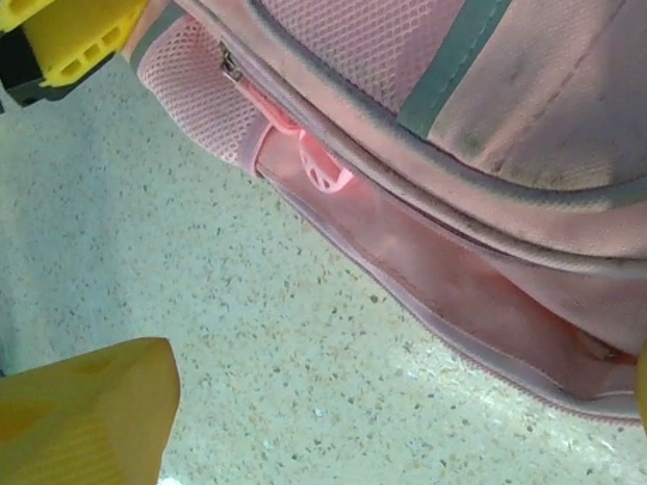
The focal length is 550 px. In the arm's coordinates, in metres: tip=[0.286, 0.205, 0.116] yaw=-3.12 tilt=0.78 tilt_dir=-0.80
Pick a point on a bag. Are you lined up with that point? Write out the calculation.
Bag: pixel (528, 54)
Going straight down, the gripper lands at: (585, 287)
Offset right in the picture ≈ 0.011 m (measured in the arm's xy plane; from this camera angle, the point appears left of the landing spot)
Offset up in the picture ≈ 0.060 m
Picture right, in the arm's axes = (cos(yaw), sin(yaw)) = (cos(-3.12), sin(-3.12)) = (-1.000, -0.022)
Picture up, in the arm's axes = (-sin(yaw), cos(yaw)) = (0.022, -1.000)
Move = offset right × picture right + offset up × picture up = 0.011 × (-1.000, -0.022) + 0.060 × (0.022, -1.000) = (-0.010, -0.060) m
New position = tip + move = (0.286, 0.205) + (-0.010, -0.060) = (0.276, 0.145) m
Distance to move = √((-0.010)² + (-0.060)²) = 0.061 m
Lined up (within 0.02 m)? 0.061 ≥ 0.02, so no
